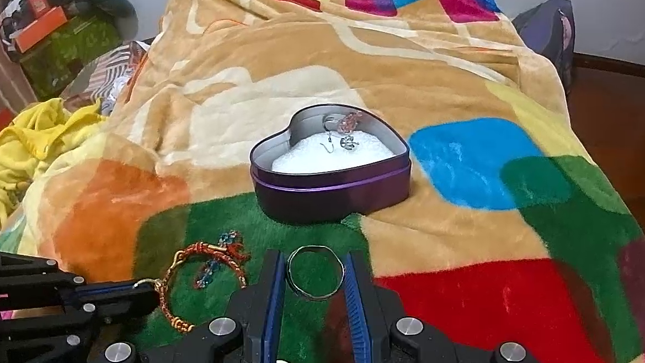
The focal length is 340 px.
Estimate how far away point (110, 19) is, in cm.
149.8
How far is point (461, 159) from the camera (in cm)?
22.9
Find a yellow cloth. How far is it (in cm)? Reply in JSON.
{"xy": [45, 130], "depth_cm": 58.7}
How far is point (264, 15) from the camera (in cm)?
60.2
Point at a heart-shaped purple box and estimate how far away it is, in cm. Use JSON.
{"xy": [370, 187], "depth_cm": 19.9}
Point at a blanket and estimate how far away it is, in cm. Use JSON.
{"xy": [511, 240], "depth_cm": 16.8}
